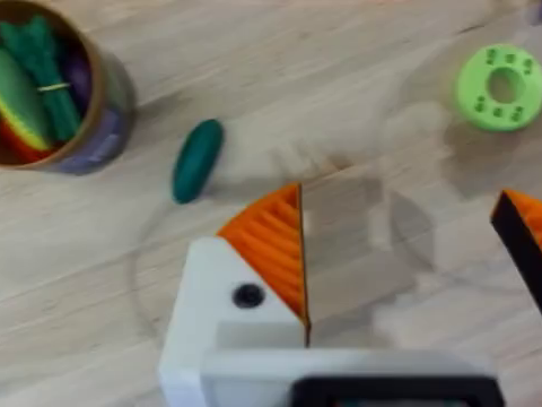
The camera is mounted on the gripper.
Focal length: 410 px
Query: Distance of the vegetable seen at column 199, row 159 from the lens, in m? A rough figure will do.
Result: About 0.41 meters.
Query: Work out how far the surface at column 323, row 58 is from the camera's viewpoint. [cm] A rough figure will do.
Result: About 47 centimeters.
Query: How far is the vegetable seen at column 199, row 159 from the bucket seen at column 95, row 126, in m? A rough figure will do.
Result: About 0.10 meters.
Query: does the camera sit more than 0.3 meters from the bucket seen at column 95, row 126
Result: Yes.
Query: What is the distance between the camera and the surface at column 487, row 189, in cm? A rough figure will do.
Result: About 43 centimeters.
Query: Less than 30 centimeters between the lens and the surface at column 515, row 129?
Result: No.
